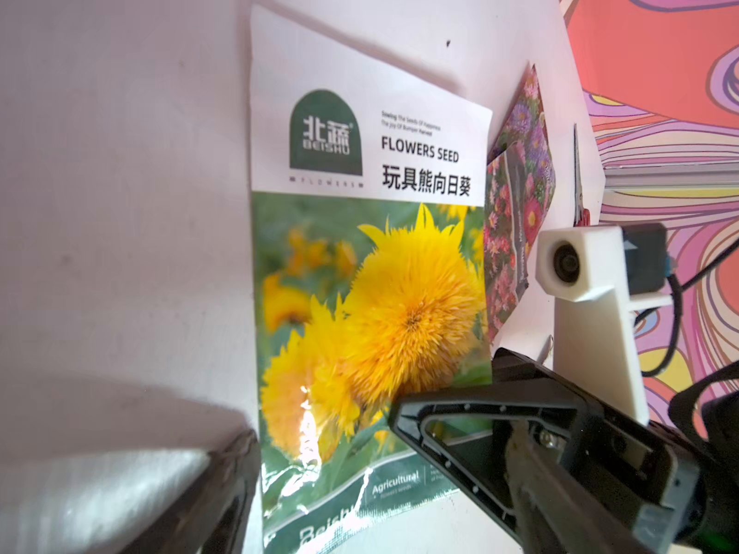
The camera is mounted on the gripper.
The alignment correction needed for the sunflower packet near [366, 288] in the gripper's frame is 0.5 cm to the left and 2.8 cm up.
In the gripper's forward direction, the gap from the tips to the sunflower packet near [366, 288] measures 4.3 cm.
